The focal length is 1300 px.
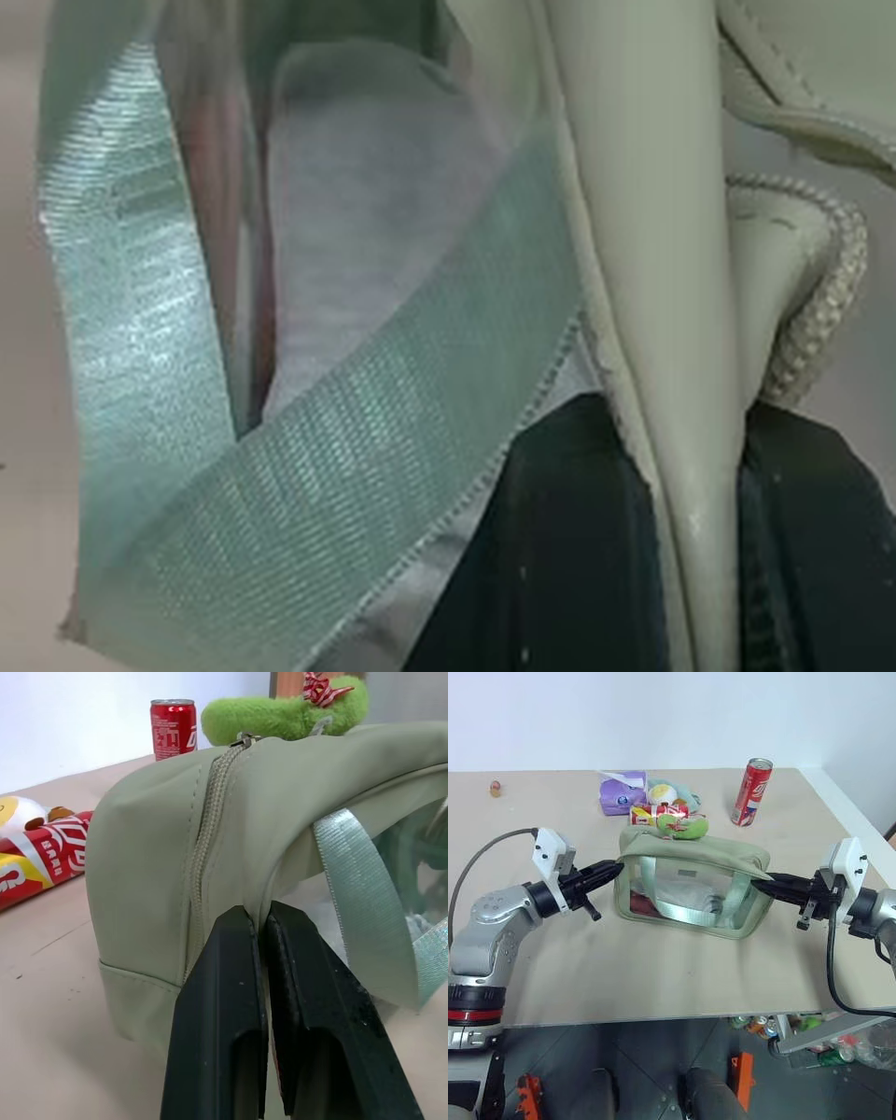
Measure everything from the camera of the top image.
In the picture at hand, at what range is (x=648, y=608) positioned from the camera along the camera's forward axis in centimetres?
6.7

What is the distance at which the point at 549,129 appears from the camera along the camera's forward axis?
102mm

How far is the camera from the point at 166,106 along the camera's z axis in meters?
0.190

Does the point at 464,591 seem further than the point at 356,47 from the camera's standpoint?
No

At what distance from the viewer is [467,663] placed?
6.7 cm

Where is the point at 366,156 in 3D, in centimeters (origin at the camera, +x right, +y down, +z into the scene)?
(-1.2, -2.7, 19.4)

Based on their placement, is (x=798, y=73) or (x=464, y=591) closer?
(x=464, y=591)

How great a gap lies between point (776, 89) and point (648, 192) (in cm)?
3.2

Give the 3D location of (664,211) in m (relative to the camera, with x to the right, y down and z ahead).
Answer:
(0.015, -0.009, 0.090)

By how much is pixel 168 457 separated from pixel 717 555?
3.99 inches

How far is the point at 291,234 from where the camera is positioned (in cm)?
18.9

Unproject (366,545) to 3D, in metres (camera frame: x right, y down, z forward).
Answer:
(-0.007, 0.019, 0.121)

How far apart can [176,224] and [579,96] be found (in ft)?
0.319

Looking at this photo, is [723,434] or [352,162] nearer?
[723,434]

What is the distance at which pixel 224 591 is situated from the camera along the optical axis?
13.2cm

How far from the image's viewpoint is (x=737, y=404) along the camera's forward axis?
8.4 centimetres

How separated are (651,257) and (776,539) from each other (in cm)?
2.4

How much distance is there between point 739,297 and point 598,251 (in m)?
0.011

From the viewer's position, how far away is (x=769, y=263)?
0.096 m

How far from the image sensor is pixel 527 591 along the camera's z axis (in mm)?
68

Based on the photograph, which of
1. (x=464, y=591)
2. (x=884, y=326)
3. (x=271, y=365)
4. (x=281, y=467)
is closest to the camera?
(x=464, y=591)

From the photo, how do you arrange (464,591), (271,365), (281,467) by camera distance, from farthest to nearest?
(271,365)
(281,467)
(464,591)
